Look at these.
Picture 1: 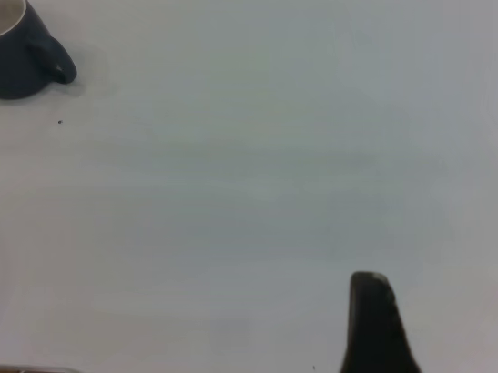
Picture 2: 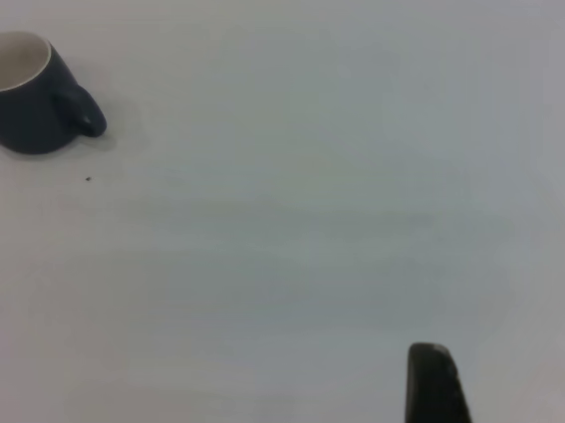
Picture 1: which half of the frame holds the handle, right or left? left
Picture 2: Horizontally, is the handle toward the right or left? left
